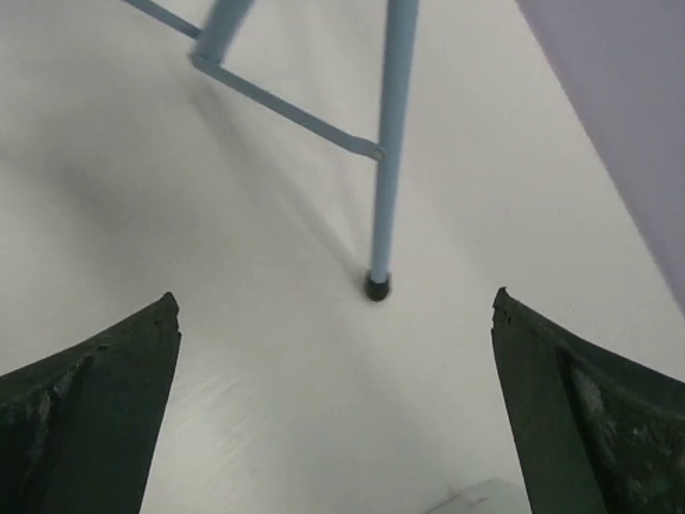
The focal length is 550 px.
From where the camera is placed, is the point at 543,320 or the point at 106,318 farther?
the point at 106,318

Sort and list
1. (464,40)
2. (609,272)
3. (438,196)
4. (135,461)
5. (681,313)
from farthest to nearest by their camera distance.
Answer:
1. (681,313)
2. (609,272)
3. (464,40)
4. (438,196)
5. (135,461)

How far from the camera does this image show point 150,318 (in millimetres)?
130

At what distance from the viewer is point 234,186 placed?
1.246 ft

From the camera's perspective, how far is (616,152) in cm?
55.0

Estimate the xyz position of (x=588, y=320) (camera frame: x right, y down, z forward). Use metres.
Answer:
(0.237, 0.061, 0.519)

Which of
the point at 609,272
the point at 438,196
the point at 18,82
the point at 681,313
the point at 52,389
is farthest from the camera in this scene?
the point at 681,313

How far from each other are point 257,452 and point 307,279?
4.72 inches

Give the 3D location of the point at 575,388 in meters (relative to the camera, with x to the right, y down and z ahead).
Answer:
(0.040, 0.022, 0.092)

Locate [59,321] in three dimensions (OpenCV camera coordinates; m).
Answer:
(-0.165, 0.038, 0.321)

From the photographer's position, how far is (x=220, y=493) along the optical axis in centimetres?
34.8

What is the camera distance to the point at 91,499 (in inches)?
3.98

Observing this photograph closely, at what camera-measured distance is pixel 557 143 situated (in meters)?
0.535

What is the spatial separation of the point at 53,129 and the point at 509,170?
0.371 m

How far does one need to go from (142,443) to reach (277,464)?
261 millimetres

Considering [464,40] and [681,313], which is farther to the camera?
[681,313]

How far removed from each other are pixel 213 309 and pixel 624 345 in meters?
0.408

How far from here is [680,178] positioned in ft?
1.690

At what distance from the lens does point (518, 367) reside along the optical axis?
125 millimetres

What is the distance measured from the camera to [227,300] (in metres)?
0.367

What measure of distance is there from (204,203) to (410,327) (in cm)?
18.2

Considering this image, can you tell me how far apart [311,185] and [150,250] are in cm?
12.5

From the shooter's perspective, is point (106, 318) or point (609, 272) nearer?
point (106, 318)
